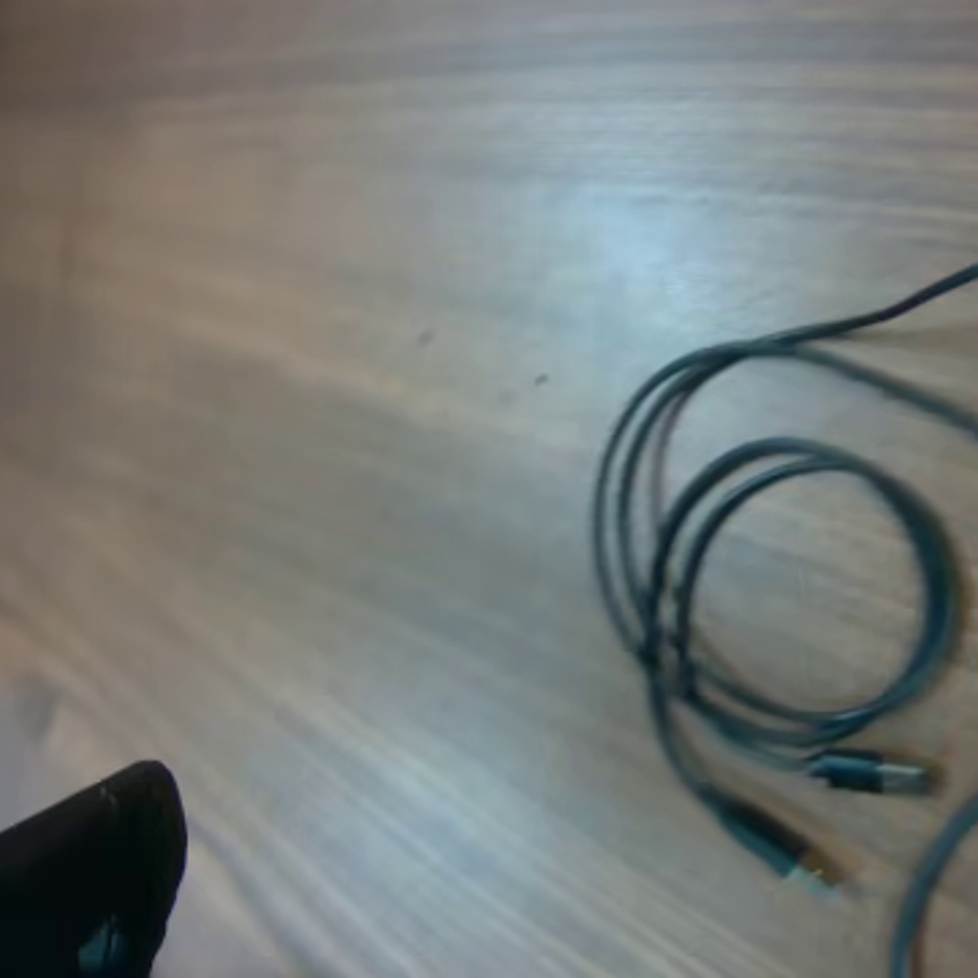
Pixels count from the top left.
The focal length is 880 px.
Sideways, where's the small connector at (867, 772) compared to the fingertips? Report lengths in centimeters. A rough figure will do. 8 centimeters right
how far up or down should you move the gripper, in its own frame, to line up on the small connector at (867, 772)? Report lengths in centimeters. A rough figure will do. 12 centimeters down
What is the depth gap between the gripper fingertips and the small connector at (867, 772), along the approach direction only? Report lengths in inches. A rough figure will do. 5 inches
